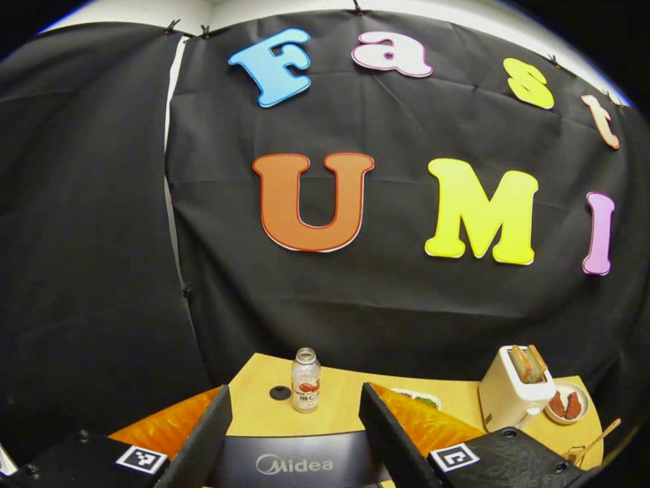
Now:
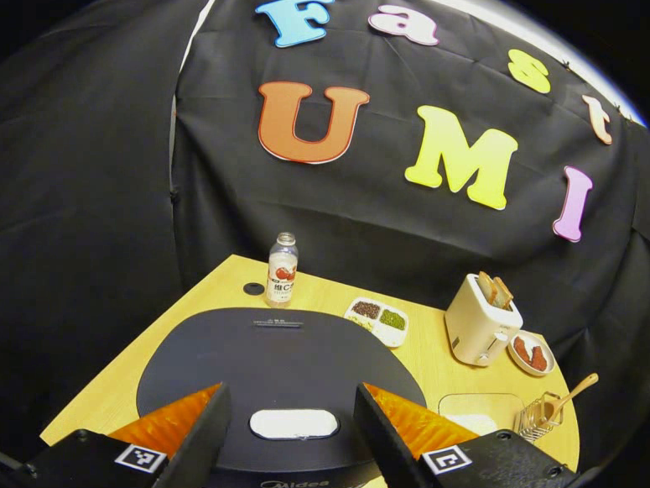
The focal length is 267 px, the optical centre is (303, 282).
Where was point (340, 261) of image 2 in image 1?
[368, 348]
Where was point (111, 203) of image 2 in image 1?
[121, 307]
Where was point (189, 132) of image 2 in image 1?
[189, 224]
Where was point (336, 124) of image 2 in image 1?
[343, 202]
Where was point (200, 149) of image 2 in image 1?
[205, 243]
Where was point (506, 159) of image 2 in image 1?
[528, 204]
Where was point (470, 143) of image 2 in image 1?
[489, 195]
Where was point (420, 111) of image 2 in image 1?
[431, 167]
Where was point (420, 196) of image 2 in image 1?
[444, 269]
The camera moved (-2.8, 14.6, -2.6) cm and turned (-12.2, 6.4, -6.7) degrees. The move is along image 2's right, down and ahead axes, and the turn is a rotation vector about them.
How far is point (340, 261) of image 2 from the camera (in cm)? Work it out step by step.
Match in image 1: (368, 348)
Lens distortion: too large to triangulate
Estimated depth ≈ 83.6 cm
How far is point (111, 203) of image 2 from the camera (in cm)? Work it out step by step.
Match in image 1: (121, 307)
Lens distortion: too large to triangulate
Estimated depth ≈ 59.8 cm
